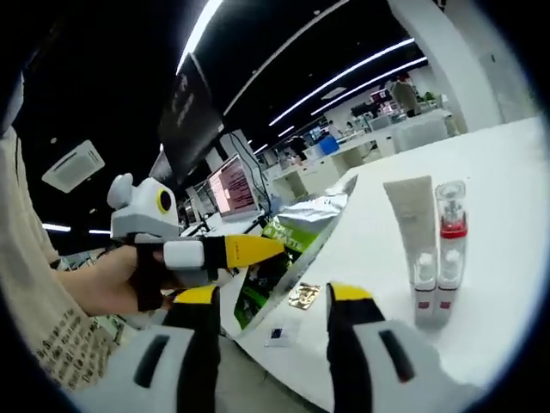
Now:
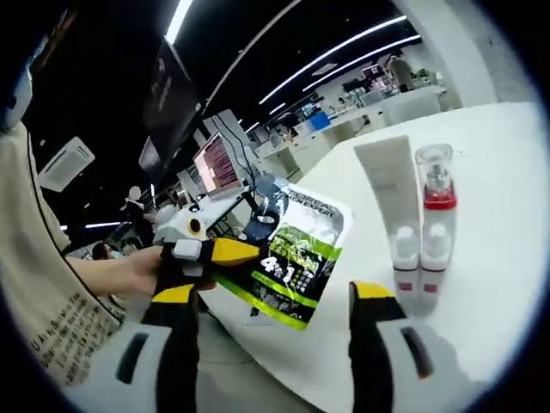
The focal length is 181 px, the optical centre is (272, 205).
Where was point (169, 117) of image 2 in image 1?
[188, 134]
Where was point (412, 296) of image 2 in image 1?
[430, 313]
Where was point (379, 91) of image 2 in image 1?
[386, 116]
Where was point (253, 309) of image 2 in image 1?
[275, 331]
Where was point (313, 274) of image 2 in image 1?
hidden
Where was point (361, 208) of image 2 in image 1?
[376, 235]
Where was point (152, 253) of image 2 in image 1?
moved
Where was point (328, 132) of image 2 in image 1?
[337, 157]
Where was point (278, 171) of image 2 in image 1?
[285, 195]
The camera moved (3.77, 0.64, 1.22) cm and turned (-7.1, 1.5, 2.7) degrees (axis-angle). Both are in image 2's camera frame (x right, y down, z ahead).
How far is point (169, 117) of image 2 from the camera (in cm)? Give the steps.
In image 1: (188, 134)
Lens distortion: too large to triangulate
Depth: about 54.0 cm
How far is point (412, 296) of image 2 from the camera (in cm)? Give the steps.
In image 1: (430, 313)
Lens distortion: too large to triangulate
Depth: about 13.1 cm
